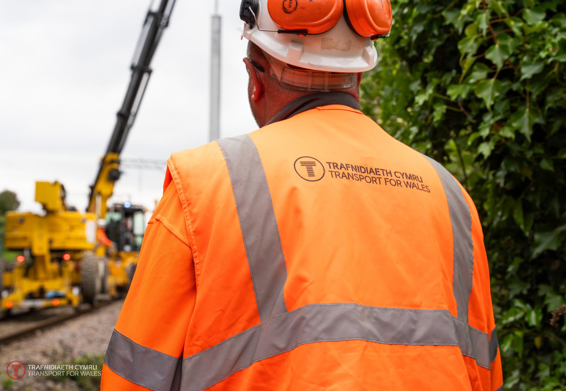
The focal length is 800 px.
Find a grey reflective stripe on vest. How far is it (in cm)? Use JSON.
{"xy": [257, 224], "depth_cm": 123.3}
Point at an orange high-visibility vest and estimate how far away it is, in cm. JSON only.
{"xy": [325, 266], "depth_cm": 120.3}
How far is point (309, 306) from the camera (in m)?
1.190
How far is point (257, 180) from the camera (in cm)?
126.1
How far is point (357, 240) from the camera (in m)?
1.242
